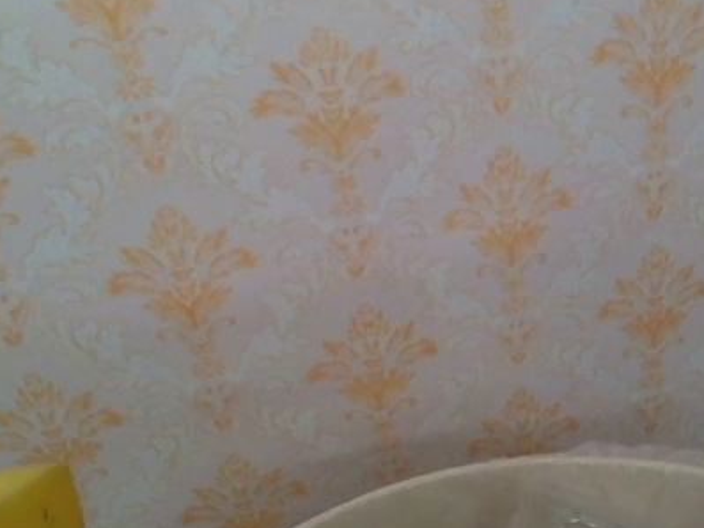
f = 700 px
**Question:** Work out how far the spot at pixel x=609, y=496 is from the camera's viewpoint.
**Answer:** Depth: 22.1 cm.

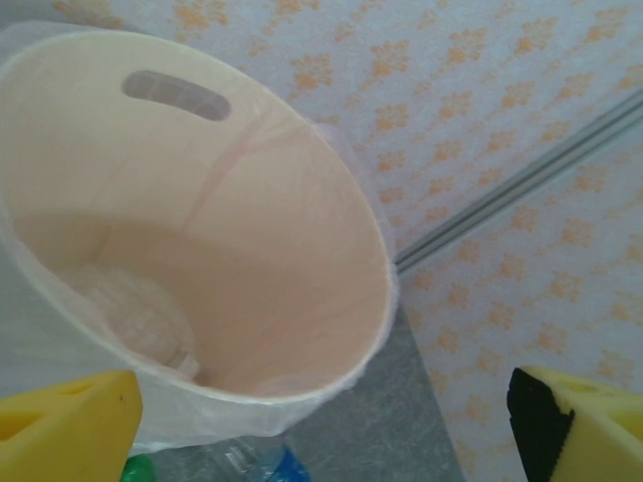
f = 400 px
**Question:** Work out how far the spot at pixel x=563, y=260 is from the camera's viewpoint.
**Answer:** Depth: 68.2 cm.

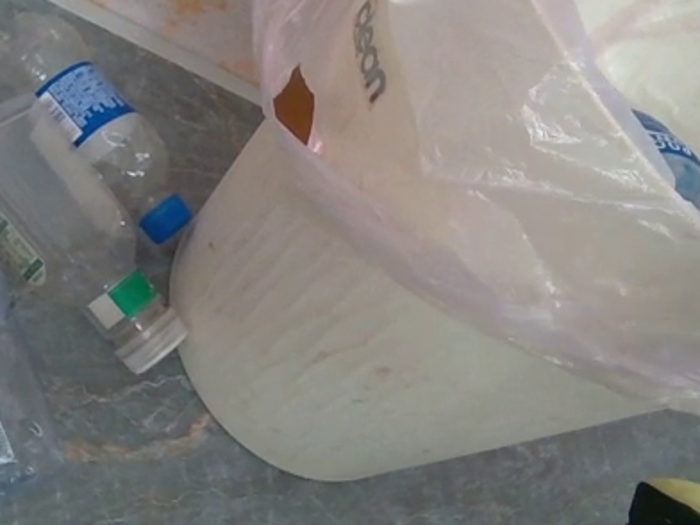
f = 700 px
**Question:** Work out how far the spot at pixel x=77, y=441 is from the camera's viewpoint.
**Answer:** Depth: 36.4 cm.

